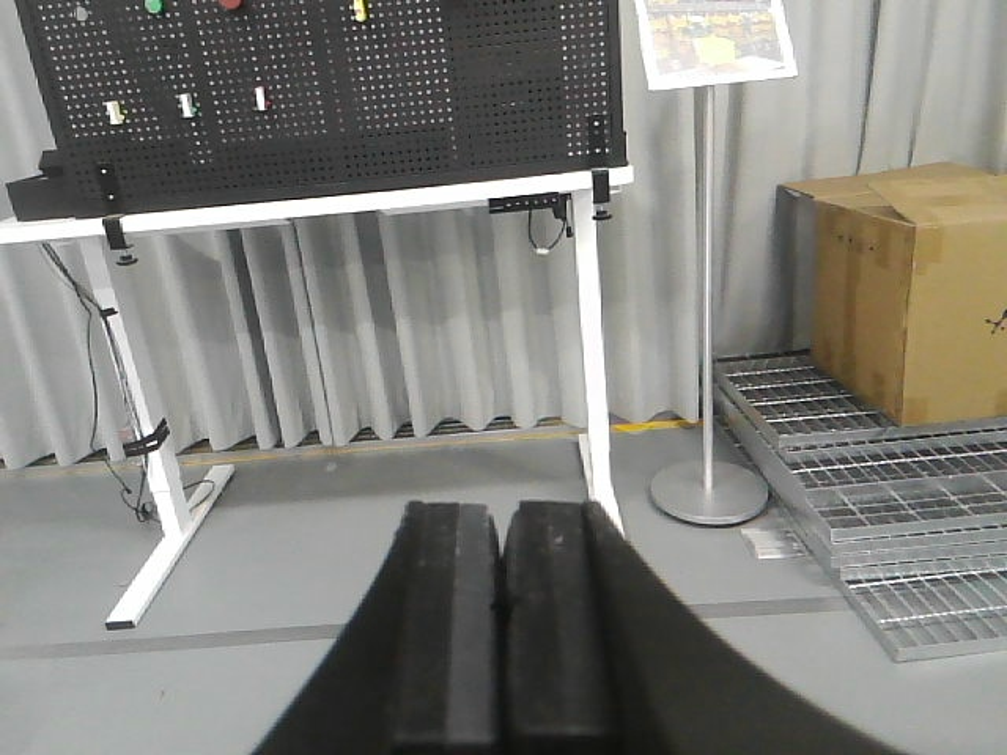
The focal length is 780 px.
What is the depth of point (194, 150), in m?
1.368
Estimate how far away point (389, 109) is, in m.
1.347
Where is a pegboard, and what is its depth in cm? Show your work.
Pixel: (315, 79)
Edges: (46, 110), (622, 110)
Span in the image = 622 − 46 = 576 px
Actual span ≈ 98.6 cm
Distance from the camera = focal length × actual span / span in the image = 780 × 98.6 / 576 = 133.5 cm
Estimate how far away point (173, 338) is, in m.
2.240
